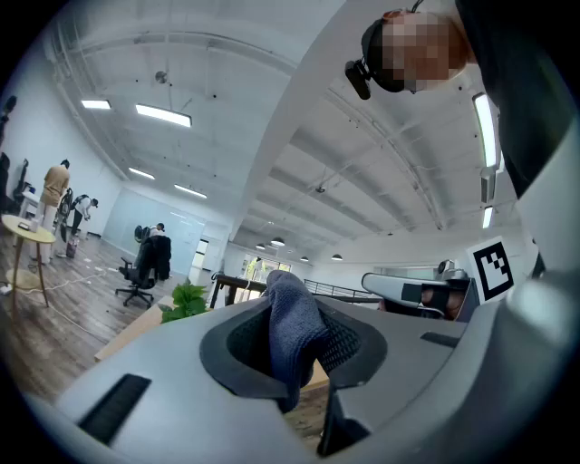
* **direct distance the spot at pixel (202, 142)–the spot at pixel (298, 181) (feet):** 9.5
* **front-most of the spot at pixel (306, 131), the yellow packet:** not visible
* **the spot at pixel (394, 178) depth value (feet):** 8.8
